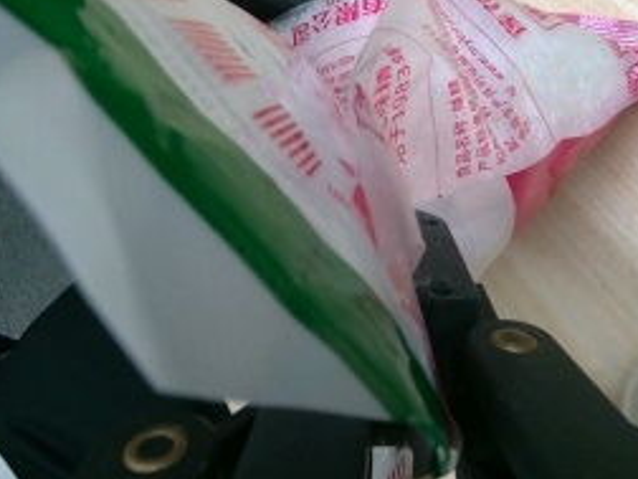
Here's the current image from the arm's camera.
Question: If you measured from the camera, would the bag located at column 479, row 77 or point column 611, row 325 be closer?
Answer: bag located at column 479, row 77

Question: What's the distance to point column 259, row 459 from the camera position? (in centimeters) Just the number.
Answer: 5.7

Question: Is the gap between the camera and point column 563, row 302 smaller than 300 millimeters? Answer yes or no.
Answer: yes

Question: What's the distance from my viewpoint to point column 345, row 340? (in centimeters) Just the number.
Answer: 6.1

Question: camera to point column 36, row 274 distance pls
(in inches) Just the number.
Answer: 44.1

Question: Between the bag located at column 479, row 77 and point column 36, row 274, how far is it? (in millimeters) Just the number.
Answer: 1164

